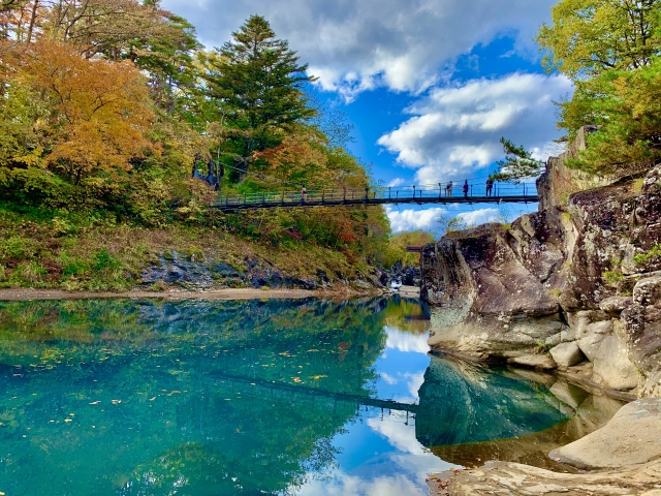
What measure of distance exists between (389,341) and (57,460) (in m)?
11.7

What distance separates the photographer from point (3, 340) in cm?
967

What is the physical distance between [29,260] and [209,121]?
1798 cm

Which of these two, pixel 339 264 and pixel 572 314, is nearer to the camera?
pixel 572 314

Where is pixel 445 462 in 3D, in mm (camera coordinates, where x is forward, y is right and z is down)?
(5281, 1442, 2683)

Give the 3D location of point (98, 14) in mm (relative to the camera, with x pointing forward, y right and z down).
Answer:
(19453, -10692, -10740)

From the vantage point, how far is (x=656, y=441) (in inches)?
170

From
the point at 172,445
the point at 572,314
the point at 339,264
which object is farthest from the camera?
the point at 339,264

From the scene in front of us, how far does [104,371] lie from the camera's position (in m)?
8.26

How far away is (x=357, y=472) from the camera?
16.6 ft

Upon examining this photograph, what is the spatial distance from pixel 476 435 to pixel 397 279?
164ft

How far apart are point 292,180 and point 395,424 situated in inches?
986

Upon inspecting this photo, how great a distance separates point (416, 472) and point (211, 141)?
25.8 metres

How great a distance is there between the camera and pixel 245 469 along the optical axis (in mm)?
4852

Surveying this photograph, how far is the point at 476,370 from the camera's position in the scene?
411 inches

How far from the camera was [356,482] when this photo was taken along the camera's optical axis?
4.82 meters

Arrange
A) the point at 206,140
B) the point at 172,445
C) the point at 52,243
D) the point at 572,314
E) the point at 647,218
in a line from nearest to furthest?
the point at 172,445 < the point at 647,218 < the point at 572,314 < the point at 52,243 < the point at 206,140

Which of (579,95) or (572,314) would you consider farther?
(579,95)

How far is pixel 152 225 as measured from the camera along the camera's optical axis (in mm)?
23312

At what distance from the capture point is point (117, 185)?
864 inches

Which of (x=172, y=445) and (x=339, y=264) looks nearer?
(x=172, y=445)

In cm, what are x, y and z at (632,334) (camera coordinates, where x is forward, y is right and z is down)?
(649, 465, 133)

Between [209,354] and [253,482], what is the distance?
6159 millimetres
